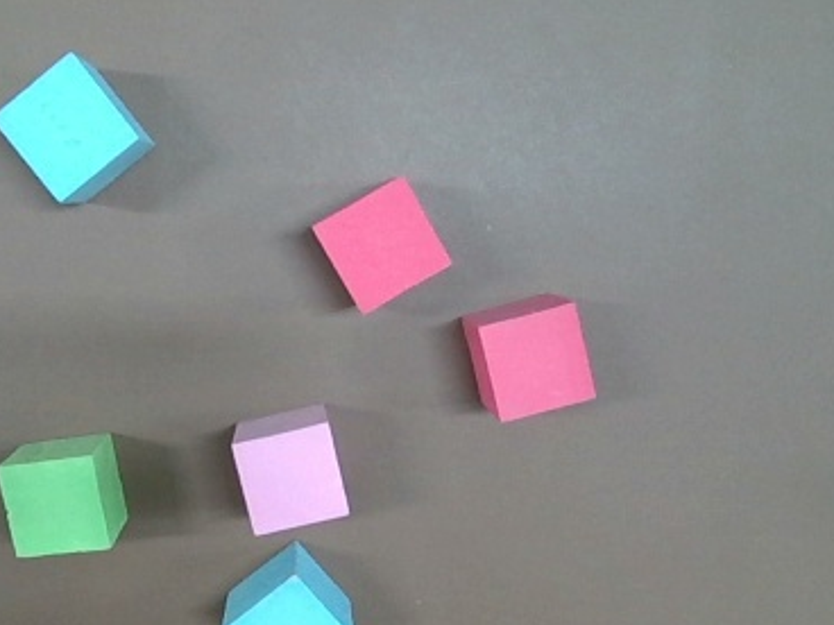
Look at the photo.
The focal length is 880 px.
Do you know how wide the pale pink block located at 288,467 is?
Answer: 5.8 cm.
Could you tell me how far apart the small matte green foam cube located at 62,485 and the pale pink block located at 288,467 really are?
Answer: 13.6 cm.
